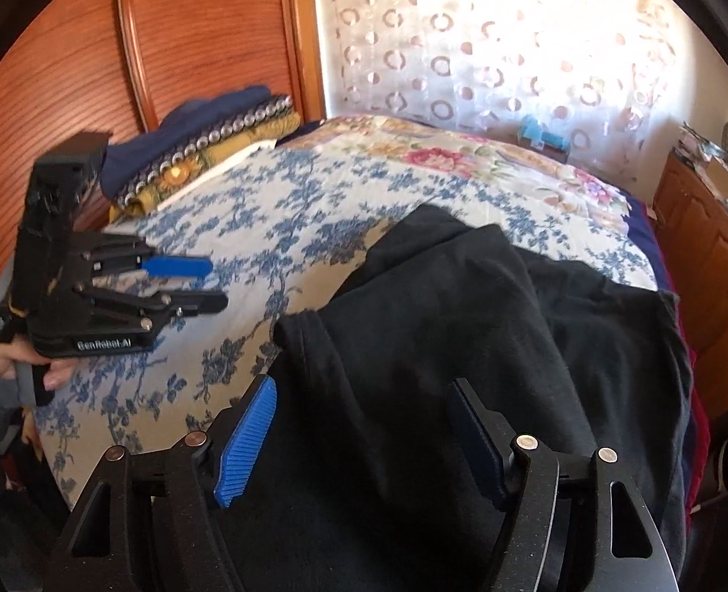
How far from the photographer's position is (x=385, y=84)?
168.0 centimetres

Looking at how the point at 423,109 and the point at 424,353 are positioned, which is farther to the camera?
the point at 423,109

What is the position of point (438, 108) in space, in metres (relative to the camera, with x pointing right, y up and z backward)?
(0.491, 1.228, -1.653)

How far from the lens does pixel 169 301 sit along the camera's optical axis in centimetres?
15.5

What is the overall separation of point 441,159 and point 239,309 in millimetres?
991

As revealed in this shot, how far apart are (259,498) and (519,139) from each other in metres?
1.927

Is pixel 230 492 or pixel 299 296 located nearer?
pixel 230 492

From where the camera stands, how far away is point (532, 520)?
0.041 m

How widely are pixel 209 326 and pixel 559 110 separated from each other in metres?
2.001

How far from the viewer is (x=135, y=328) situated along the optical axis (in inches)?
4.83

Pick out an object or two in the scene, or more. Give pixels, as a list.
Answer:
- wooden panelled wall [138,59]

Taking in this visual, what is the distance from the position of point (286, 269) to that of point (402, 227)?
9.2cm

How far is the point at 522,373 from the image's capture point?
11.7 centimetres

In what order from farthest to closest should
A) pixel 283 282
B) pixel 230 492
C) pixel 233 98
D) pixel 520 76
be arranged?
pixel 520 76, pixel 233 98, pixel 283 282, pixel 230 492

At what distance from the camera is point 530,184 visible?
860 mm

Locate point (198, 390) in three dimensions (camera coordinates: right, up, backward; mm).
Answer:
(-100, -57, -156)

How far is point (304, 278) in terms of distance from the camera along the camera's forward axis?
215mm

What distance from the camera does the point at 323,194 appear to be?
0.296 m
